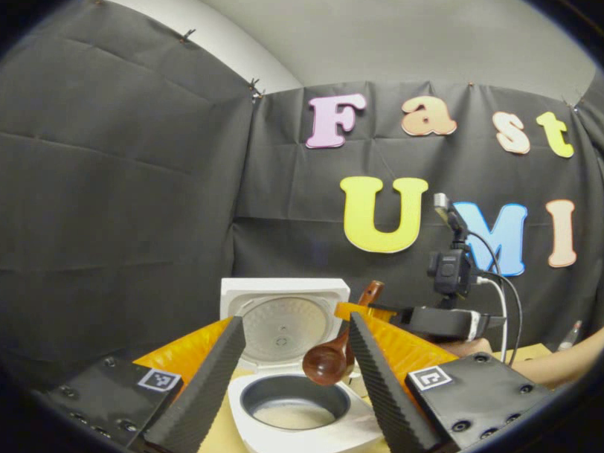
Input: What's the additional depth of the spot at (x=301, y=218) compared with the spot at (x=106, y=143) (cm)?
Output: 46.7 cm
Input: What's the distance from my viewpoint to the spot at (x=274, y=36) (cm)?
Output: 184.9 cm
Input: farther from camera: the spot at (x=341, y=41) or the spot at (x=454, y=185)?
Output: The spot at (x=341, y=41)
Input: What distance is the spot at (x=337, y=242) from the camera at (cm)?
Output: 94.1 cm
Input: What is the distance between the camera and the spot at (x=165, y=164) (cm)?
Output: 76.9 cm
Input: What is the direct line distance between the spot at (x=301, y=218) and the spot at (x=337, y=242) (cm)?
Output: 19.3 cm
